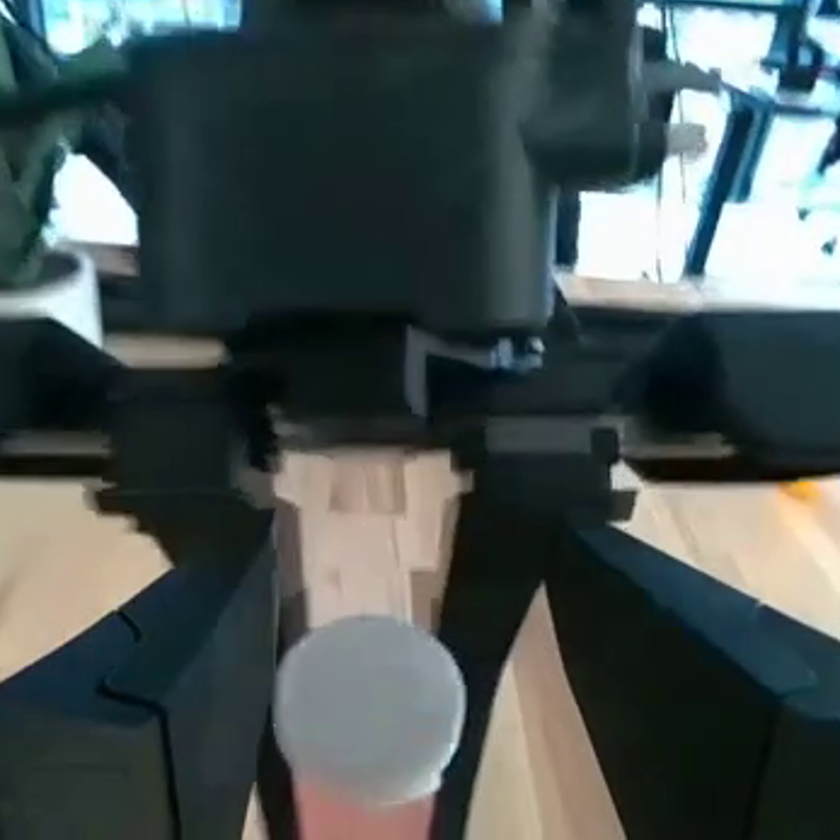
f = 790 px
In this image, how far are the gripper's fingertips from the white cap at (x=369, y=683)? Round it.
2 cm
